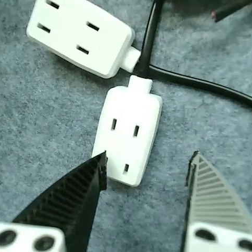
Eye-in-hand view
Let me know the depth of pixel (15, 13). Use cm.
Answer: Along the camera's viewing axis, pixel (15, 13) is 14.5 centimetres out.
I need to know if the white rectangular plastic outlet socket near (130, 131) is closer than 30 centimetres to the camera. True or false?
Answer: True
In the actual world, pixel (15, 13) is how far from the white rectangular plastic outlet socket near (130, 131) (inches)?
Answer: The 3D distance between pixel (15, 13) and the white rectangular plastic outlet socket near (130, 131) comes to 4.0 inches.
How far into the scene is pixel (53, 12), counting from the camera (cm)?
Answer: The distance between the lens and pixel (53, 12) is 11.8 centimetres.
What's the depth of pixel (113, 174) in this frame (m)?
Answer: In this image, the depth of pixel (113, 174) is roughly 0.138 metres.
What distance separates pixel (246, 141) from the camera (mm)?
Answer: The range from the camera to pixel (246, 141) is 126 millimetres.
